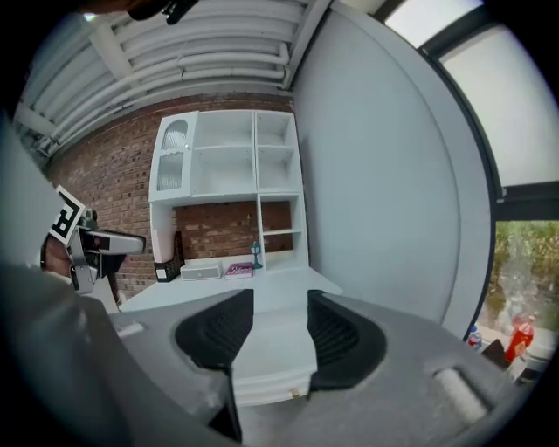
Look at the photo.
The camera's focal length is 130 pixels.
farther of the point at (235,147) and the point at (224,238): The point at (224,238).
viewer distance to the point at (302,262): 35.4 inches.
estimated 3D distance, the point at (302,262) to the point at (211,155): 39.4 inches.
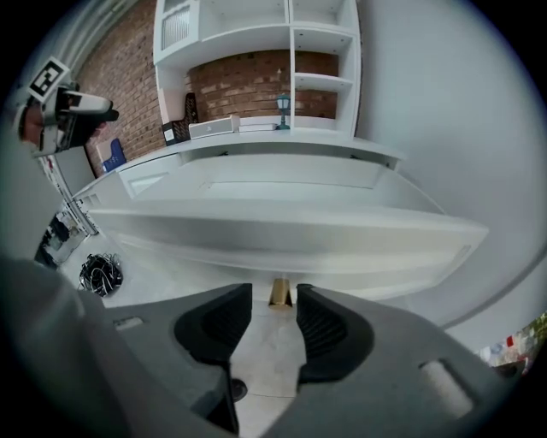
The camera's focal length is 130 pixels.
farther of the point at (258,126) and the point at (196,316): The point at (258,126).
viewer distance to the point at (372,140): 20.4 inches.
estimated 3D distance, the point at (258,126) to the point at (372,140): 22.8 inches.
